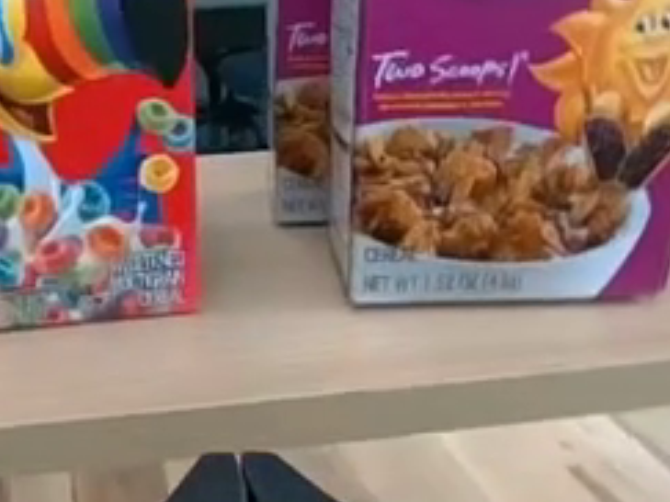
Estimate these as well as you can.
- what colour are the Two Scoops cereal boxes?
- They are mostly purple.
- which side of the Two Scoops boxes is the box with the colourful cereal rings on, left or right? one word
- Left
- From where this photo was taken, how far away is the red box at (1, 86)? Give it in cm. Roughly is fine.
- approximately 18 cm
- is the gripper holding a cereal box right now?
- No, it isn't.
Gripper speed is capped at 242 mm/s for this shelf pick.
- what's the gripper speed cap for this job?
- 242 mm/s
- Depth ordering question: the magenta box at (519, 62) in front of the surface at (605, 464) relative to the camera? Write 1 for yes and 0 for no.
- 1
